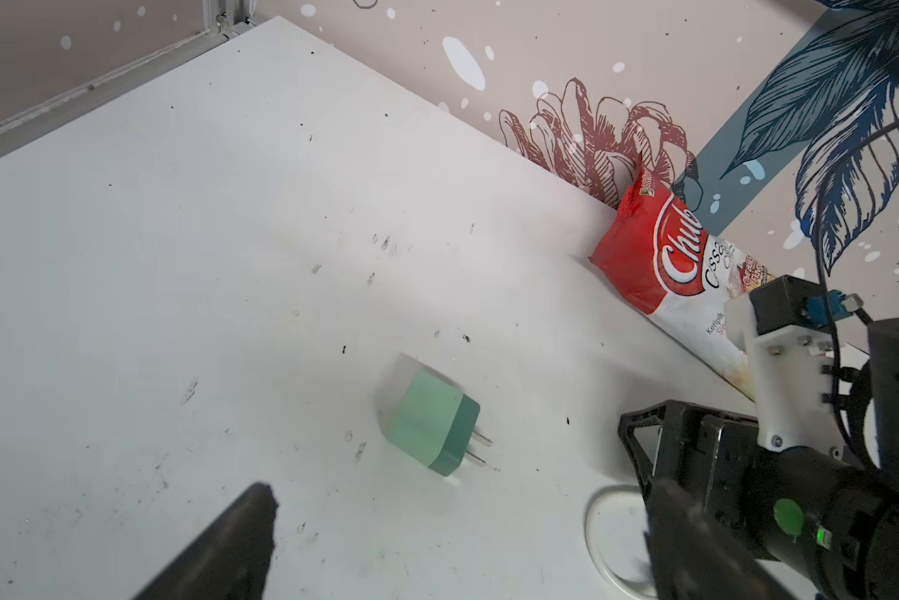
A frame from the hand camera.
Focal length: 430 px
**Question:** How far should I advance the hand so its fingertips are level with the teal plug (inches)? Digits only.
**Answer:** 4.8

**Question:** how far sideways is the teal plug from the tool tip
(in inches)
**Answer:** 0.5 left

